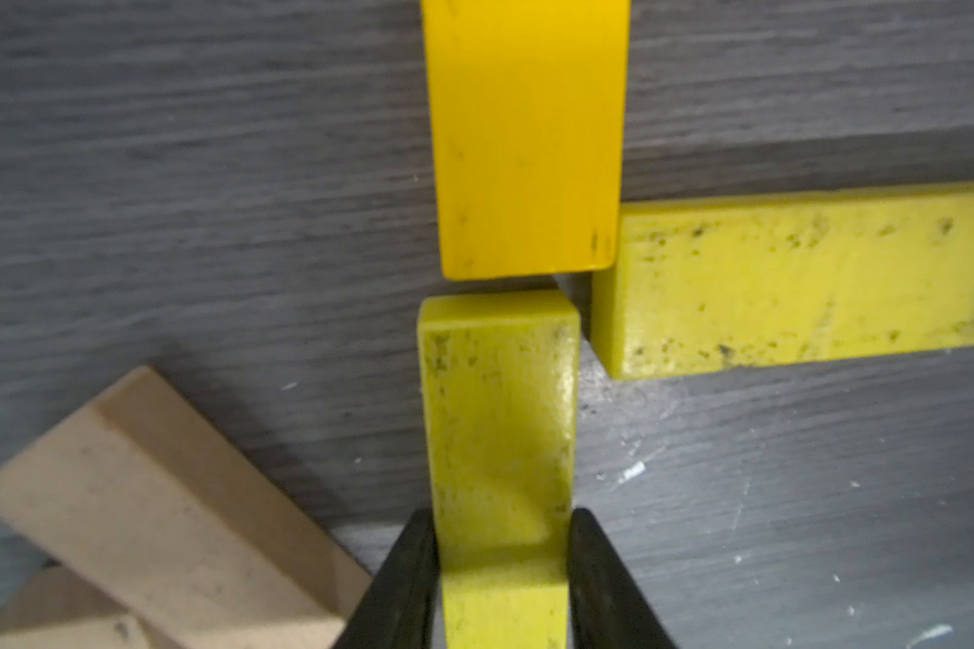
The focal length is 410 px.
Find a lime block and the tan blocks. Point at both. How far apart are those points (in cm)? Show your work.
Lime block: pixel (499, 407), depth ~ 7.0 cm
Tan blocks: pixel (165, 509), depth ~ 7.5 cm
Difference in the image plane ~ 6.3 cm
Depth difference = 7.5 - 7.0 = 0.5 cm
Straight-line distance = sqrt(difference in the image plane**2 + depth difference**2) = sqrt(6.3**2 + 0.5**2) = 6.3 cm
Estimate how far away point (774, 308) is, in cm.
7.4
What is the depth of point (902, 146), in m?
0.08
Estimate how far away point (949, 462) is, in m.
0.11
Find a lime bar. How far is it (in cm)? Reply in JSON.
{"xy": [822, 279], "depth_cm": 7.3}
